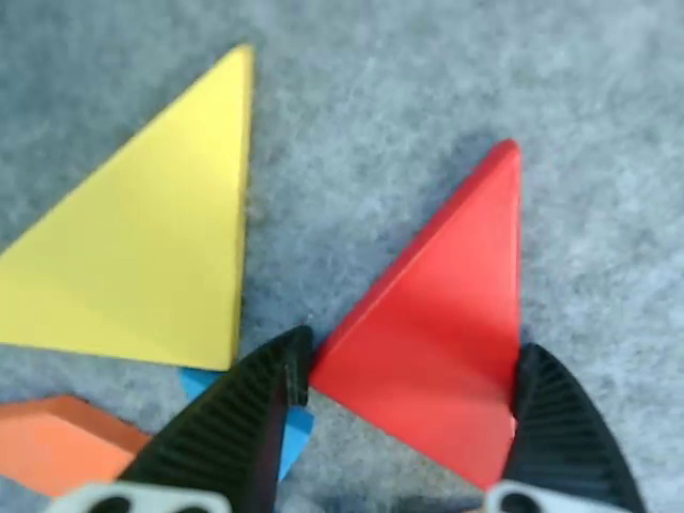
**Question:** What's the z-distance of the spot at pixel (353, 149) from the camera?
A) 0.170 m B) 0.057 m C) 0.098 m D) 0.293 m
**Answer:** C)

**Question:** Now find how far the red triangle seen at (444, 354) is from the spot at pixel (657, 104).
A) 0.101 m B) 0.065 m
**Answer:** B)

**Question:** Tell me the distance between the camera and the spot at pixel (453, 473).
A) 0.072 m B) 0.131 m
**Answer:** B)

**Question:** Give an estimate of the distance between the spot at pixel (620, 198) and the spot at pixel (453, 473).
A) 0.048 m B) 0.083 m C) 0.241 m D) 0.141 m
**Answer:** B)

